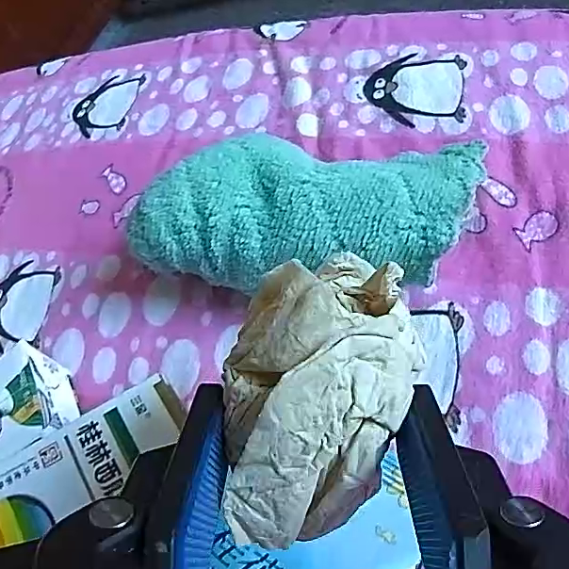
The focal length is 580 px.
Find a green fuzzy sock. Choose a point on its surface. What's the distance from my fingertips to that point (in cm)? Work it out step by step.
Where the fingertips would meet: at (307, 419), depth ≈ 12.9 cm
Green fuzzy sock: at (248, 205), depth ≈ 20.8 cm
Ahead = object depth - fingertip depth = 20.8 - 12.9 = 7.9 cm
Right of the fingertips ≈ -2.1 cm
Down from the fingertips ≈ -5.5 cm
Straight-line distance = √(ahead² + right² + down²) = √(7.9² + (-2.1)² + (-5.5)²) = 9.9 cm
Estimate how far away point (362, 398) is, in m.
0.104
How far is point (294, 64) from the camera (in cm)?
30.5
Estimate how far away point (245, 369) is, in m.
0.116
